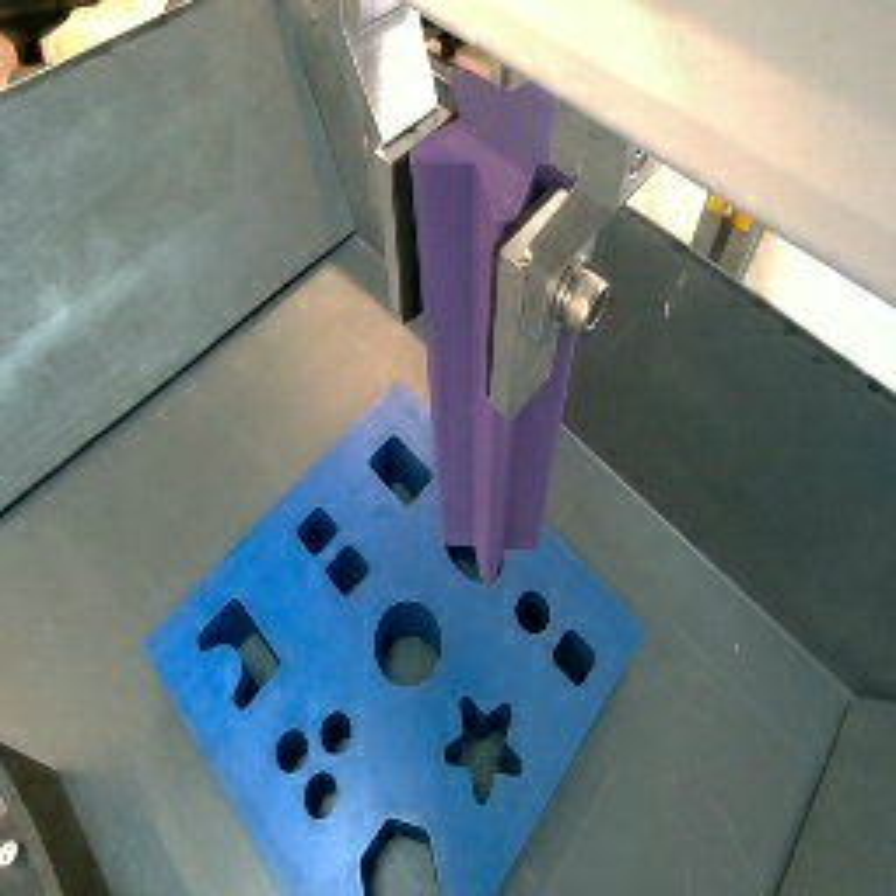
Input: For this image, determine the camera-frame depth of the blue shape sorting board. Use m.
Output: 0.336 m.
